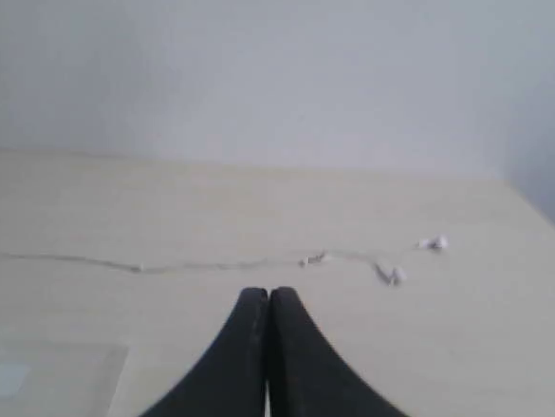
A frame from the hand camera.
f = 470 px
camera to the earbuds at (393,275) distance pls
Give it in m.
0.499 m from the camera.
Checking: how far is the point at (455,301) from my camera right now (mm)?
It's roughly 474 mm from the lens.
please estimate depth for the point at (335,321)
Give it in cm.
It's 43.0 cm away.
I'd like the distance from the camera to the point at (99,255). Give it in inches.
The point at (99,255) sits about 19.0 in away.
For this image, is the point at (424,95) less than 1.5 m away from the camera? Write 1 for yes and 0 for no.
1
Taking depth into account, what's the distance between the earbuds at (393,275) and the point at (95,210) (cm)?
~35.2 cm
